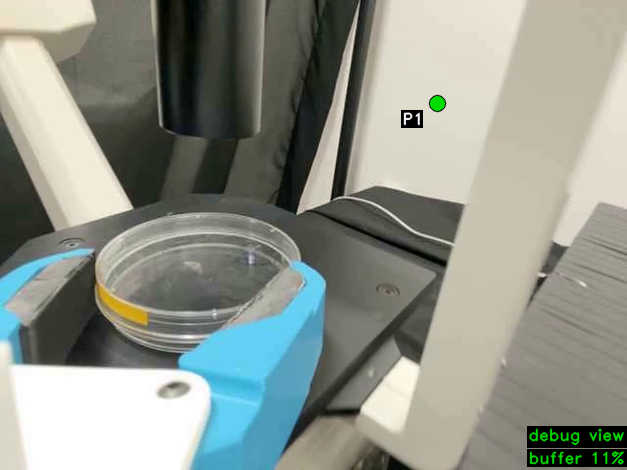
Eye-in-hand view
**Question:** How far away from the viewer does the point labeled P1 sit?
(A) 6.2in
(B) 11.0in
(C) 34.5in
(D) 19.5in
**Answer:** C

